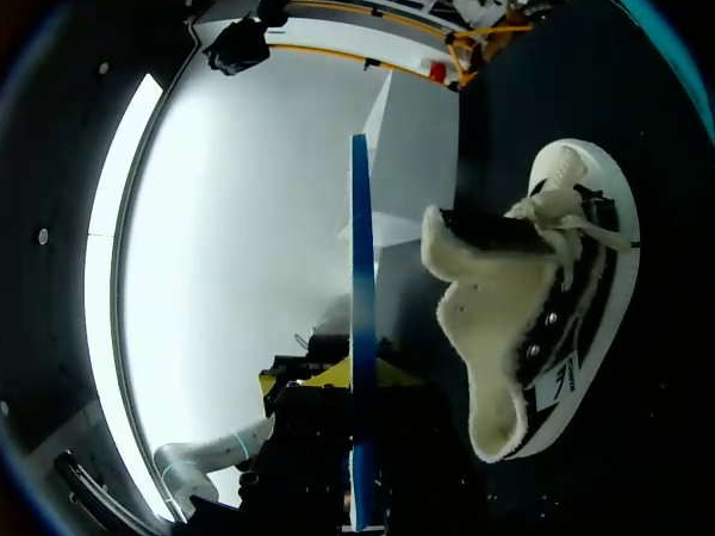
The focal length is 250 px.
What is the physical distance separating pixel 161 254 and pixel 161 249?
34mm

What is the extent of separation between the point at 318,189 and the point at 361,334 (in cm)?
156.5

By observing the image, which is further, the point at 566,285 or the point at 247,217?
the point at 247,217

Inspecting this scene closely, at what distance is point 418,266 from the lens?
1.543ft

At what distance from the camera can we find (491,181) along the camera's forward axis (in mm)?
280

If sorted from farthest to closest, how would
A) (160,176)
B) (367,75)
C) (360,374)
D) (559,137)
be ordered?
1. (367,75)
2. (160,176)
3. (559,137)
4. (360,374)

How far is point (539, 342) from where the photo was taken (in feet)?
0.32

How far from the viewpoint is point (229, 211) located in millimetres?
1467

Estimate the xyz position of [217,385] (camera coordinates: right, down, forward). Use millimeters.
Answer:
(-1012, 835, 1462)

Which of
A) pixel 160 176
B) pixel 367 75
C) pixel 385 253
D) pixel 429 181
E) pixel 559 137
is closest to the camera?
pixel 559 137

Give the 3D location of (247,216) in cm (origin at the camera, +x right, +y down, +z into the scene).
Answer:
(-70.8, -33.3, 148.4)

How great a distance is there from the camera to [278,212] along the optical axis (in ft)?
4.95

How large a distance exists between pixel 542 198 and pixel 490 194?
19.7 cm

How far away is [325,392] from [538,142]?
0.29m

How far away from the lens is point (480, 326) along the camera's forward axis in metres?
0.16

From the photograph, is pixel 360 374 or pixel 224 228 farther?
pixel 224 228

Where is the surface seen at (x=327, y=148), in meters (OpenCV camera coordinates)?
(-0.207, -0.799, 1.540)

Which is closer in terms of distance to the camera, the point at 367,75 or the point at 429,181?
the point at 429,181

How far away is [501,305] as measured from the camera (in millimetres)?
148

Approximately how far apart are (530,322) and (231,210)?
1.69 meters

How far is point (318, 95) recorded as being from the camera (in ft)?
4.99

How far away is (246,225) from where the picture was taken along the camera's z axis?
1485mm

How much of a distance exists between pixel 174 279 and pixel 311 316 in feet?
3.38
